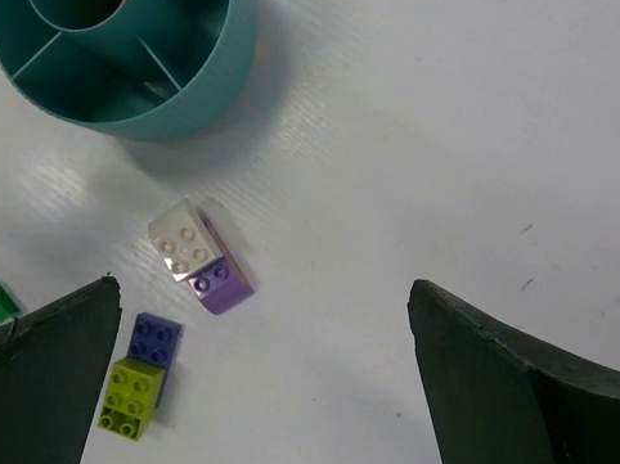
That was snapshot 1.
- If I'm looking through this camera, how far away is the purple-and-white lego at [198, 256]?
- 326 mm
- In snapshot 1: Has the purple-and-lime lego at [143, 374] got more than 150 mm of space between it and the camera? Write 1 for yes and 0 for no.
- 1
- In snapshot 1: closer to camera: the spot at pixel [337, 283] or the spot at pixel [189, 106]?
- the spot at pixel [189, 106]
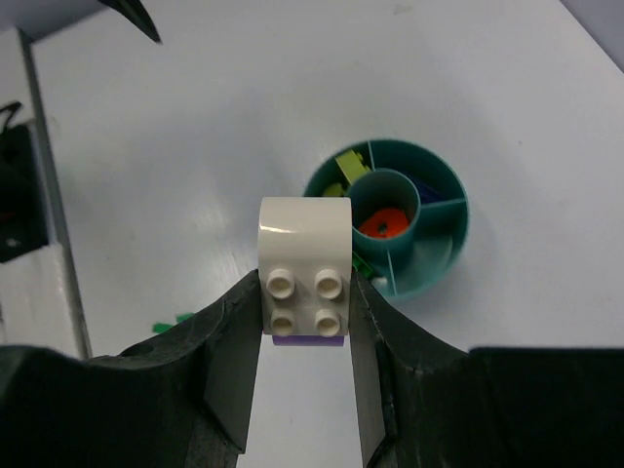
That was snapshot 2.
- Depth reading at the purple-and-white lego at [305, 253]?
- 127 mm
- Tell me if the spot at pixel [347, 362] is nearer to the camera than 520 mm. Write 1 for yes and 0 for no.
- 1
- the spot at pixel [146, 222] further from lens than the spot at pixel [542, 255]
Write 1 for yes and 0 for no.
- 1
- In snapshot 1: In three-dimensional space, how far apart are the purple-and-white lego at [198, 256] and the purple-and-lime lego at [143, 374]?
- 94 mm
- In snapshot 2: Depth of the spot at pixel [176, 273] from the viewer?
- 454 mm
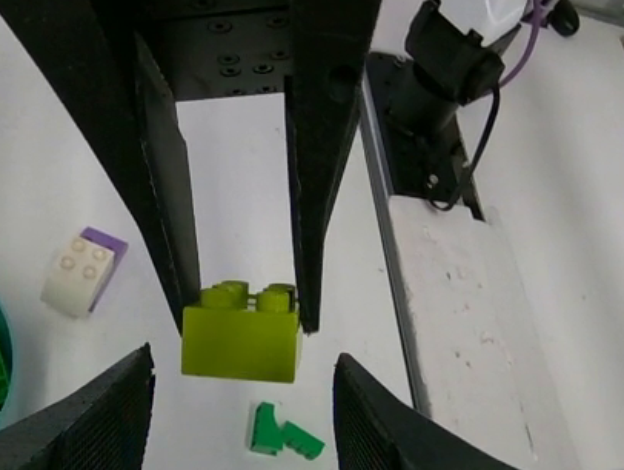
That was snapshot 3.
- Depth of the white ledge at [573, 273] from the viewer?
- 643 mm
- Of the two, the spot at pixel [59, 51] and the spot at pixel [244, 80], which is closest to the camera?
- the spot at pixel [59, 51]
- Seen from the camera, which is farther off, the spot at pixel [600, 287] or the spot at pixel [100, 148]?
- the spot at pixel [600, 287]
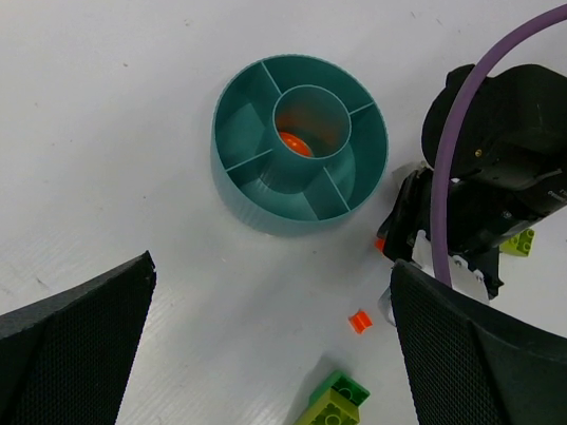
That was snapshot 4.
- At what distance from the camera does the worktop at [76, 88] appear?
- 405 mm
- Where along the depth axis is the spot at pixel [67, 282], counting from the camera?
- 362 mm
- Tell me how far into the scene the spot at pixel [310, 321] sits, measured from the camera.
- 397 mm
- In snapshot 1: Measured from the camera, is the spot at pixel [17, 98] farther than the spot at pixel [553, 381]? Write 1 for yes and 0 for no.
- 1
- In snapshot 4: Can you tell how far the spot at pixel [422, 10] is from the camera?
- 519 mm
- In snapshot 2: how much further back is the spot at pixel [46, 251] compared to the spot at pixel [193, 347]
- 411 mm
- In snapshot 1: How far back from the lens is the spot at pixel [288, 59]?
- 355 mm
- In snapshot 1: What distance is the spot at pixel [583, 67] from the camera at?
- 335 mm
